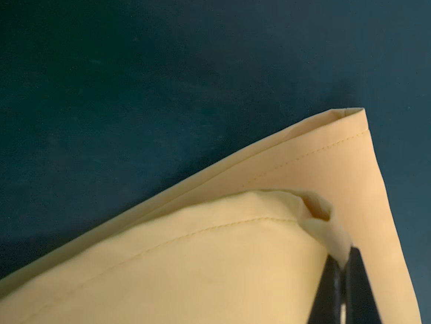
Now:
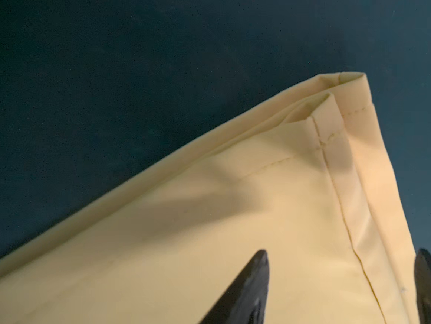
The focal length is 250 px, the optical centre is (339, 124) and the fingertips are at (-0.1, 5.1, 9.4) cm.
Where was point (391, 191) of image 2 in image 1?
[382, 201]
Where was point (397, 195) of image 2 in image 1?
[387, 206]
